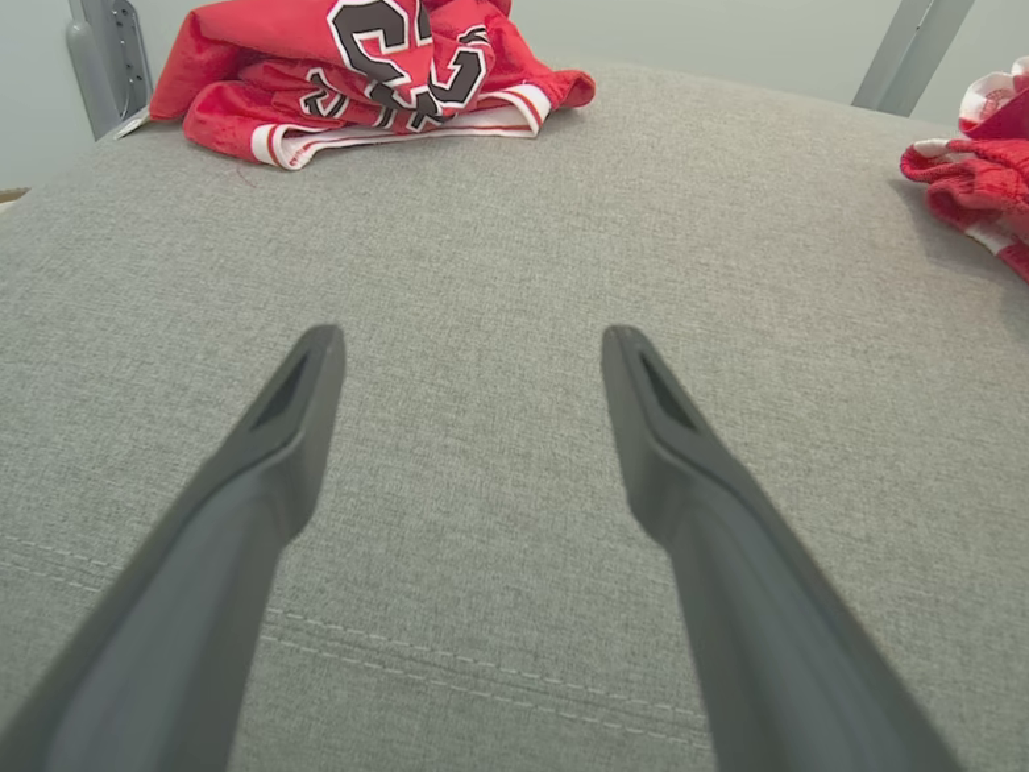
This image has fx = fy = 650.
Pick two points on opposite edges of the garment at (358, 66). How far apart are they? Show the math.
True size ~ 21.7 cm
Edge pixels: (153, 95), (525, 44)
Size in pixels = sqrt((525 - 153)**2 + (95 - 44)**2) = 375 px
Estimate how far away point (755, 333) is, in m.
0.270
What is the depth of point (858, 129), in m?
0.444
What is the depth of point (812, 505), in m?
0.221
